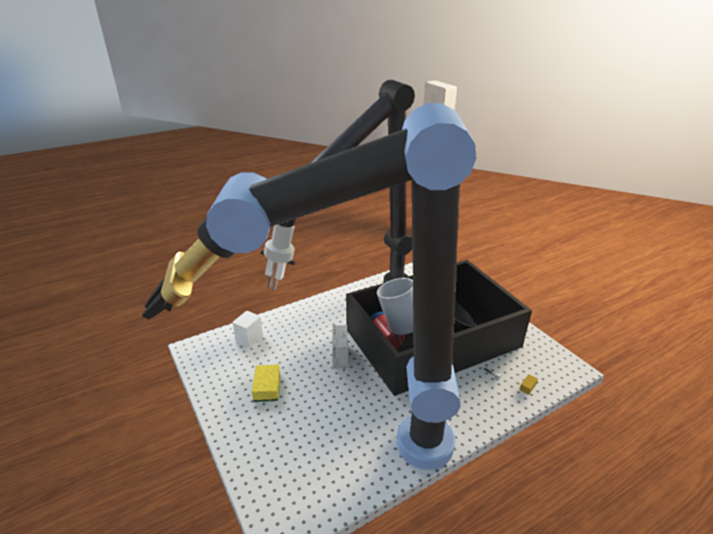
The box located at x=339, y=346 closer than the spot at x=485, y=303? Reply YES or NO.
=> YES
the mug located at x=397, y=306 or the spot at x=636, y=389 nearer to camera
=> The mug located at x=397, y=306, I think.
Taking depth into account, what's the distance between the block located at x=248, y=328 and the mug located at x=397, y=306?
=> approx 0.38 m
